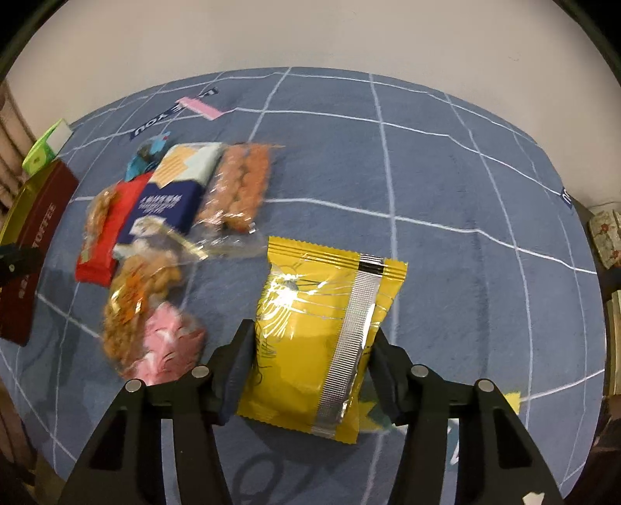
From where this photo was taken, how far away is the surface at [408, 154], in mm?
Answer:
about 190 mm
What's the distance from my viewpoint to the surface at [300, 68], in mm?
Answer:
about 281 mm
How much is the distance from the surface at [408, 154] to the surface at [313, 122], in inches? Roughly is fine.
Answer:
about 4 in
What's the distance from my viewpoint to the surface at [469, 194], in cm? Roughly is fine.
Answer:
about 17 cm
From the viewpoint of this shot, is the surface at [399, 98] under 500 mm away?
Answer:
yes
